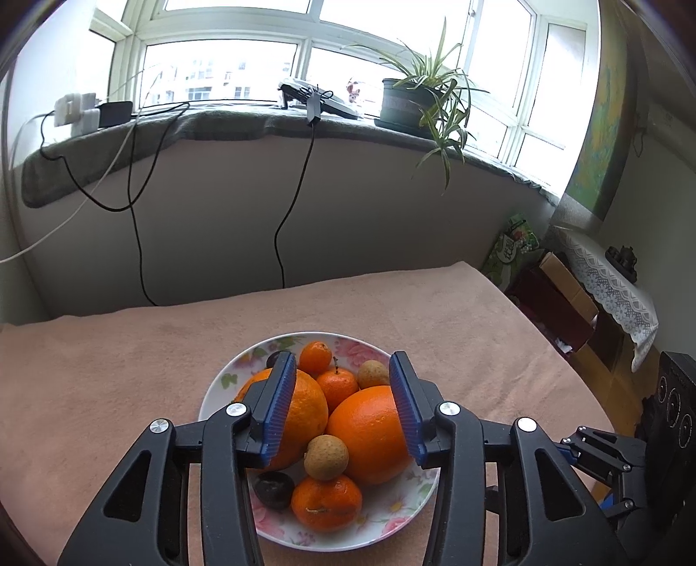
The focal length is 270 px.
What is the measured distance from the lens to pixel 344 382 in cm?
19.6

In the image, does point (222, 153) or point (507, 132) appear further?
point (507, 132)

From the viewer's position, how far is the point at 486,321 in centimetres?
34.7

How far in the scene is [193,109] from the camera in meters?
0.281

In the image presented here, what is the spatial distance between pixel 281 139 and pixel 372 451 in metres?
0.378

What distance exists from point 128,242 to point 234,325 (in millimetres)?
235

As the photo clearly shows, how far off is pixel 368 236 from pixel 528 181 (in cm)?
58.1

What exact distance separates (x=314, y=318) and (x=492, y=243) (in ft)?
2.328

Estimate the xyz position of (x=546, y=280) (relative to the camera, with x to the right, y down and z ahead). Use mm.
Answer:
(624, -29, 651)

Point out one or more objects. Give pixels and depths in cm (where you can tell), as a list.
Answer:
- floral plate [243, 373]
- potted plant [417, 100]: 40.3 cm
- lace-covered stand [609, 279]
- small kumquat [314, 356]: 20.6 cm

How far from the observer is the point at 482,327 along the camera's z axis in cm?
33.6

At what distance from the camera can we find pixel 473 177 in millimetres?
540

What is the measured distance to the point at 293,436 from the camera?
128 millimetres

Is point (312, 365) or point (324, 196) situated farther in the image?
point (324, 196)

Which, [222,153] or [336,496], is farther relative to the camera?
[222,153]

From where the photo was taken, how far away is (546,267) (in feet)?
2.092

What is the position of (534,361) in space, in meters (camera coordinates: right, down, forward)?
(0.271, 0.101, 0.298)

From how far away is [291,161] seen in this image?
35.6 cm
